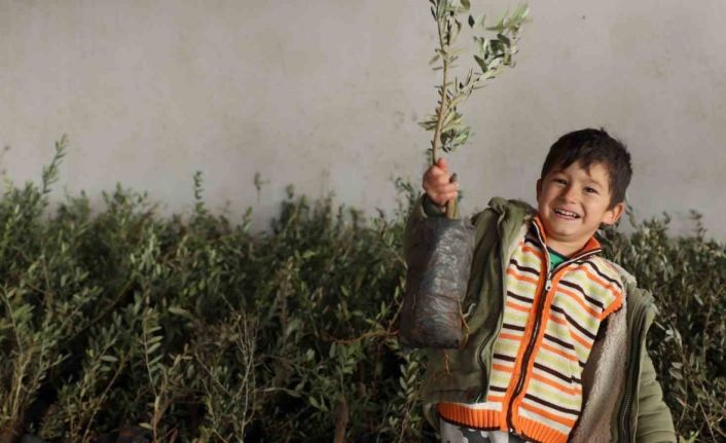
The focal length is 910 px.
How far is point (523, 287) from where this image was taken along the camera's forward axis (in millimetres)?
2094

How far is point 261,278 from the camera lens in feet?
11.9

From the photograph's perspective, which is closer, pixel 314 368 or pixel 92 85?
pixel 314 368

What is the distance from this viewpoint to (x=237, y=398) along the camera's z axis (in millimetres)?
2834

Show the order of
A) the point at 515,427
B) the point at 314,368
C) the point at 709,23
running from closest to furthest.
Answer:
the point at 515,427
the point at 314,368
the point at 709,23

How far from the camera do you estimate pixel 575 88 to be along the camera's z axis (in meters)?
3.92

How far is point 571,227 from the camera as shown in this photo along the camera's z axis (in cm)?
206

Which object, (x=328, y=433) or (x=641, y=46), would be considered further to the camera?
(x=641, y=46)

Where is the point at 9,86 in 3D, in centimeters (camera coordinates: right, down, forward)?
(-167, -64, 433)

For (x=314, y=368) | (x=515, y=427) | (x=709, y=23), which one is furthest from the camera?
(x=709, y=23)

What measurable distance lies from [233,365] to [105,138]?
1.58 meters

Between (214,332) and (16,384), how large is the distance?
2.11 ft

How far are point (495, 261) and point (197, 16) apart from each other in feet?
8.45

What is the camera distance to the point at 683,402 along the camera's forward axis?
9.00 feet

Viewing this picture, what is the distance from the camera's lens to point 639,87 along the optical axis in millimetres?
3877

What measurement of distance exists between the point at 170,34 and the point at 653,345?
2.52 metres

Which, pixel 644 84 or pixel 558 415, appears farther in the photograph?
pixel 644 84

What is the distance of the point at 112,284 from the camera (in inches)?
137

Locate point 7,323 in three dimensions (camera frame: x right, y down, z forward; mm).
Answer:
(-1213, 348, 3121)

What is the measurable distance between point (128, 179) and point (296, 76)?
94 centimetres

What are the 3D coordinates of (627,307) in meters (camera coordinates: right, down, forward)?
(0.62, 0.20, 2.13)

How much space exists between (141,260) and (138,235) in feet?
1.51

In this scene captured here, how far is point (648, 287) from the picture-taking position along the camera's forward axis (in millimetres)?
3230
